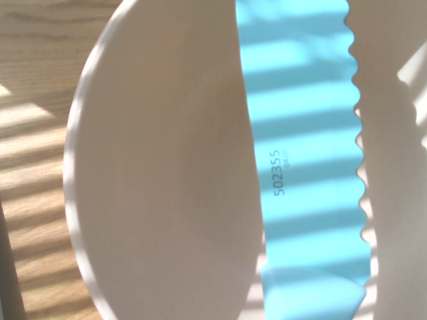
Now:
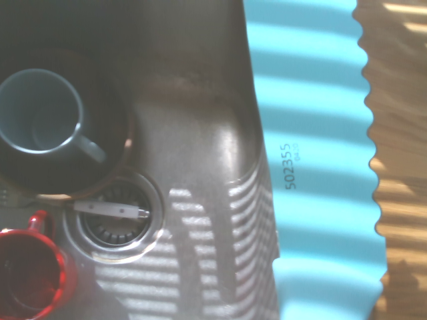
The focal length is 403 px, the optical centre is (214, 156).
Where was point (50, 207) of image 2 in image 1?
out of view
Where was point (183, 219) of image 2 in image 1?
out of view
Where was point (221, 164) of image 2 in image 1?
out of view
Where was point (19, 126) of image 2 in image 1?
out of view
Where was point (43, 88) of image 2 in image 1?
out of view
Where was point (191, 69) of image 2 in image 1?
out of view
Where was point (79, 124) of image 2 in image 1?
out of view
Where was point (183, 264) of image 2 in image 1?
out of view
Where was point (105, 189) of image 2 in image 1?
out of view
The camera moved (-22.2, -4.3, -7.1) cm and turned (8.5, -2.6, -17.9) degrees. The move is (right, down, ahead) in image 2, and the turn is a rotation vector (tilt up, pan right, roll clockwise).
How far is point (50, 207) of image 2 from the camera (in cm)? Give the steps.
Match in image 1: out of view, so can't triangulate
Depth ≈ 47.9 cm
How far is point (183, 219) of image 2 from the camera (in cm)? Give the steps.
Match in image 1: out of view, so can't triangulate
Depth ≈ 48.0 cm
